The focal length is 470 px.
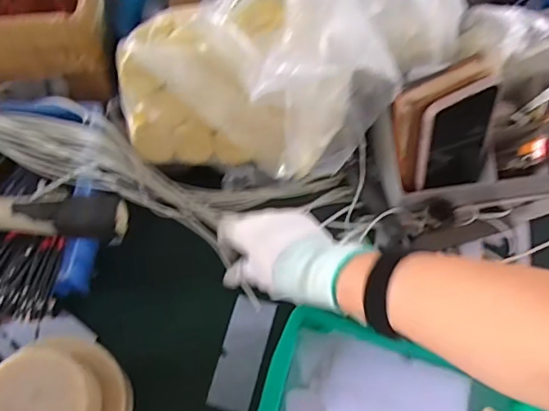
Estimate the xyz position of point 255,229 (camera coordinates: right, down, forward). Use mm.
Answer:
(-19, 24, 442)

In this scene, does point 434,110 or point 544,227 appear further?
point 544,227

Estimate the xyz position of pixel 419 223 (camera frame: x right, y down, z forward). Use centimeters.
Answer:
(16.3, 2.3, 54.4)

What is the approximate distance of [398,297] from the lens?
32.8cm

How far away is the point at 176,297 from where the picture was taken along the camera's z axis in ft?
1.746

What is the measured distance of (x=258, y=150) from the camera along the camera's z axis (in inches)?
19.96

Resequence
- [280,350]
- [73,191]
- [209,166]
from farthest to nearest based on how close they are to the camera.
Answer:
[209,166] → [73,191] → [280,350]

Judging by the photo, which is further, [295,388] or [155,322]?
[155,322]

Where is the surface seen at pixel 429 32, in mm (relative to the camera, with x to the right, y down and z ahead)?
(146, -163, 475)

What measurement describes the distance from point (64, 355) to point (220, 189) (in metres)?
0.274

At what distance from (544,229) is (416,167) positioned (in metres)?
0.185

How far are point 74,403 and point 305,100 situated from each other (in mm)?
330

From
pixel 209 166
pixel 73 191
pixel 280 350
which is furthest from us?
pixel 209 166

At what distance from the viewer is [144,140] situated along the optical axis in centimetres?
50.4

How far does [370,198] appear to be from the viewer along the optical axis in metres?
0.551

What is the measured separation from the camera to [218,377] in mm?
470

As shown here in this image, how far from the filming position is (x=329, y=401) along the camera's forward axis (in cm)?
41.6

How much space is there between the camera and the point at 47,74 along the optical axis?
540 millimetres

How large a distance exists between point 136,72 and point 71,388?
0.313m

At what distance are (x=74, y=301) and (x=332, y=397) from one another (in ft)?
0.981

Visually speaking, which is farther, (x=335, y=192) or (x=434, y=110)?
(x=335, y=192)

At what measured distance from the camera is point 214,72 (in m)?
0.469

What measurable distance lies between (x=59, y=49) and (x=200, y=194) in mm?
219
